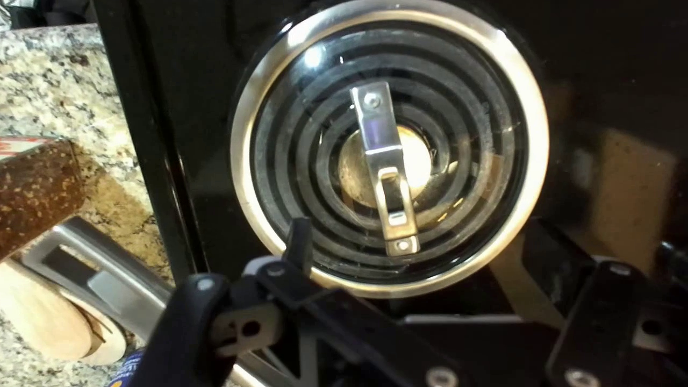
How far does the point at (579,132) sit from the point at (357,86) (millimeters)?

That's roughly 135 mm.

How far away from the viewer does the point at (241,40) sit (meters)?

0.212 m, roughly.

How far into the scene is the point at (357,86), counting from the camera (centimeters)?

Depth: 21.0 cm.

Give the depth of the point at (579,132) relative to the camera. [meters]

That's 0.233 m.

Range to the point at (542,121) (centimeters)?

Roughly 21.2 cm.

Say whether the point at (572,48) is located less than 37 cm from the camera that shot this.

yes

